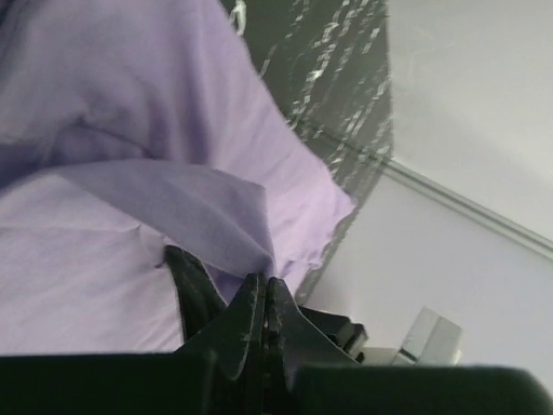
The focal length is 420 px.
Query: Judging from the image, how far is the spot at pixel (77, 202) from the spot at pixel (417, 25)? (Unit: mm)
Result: 362 millimeters
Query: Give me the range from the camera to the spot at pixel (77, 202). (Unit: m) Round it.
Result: 0.17 meters
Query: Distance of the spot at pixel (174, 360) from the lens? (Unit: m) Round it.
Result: 0.03 meters
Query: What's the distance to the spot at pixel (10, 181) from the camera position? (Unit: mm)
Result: 148 millimeters
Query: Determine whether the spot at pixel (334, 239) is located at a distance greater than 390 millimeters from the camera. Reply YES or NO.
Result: YES
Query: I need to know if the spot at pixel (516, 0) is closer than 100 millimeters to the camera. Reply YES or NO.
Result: NO
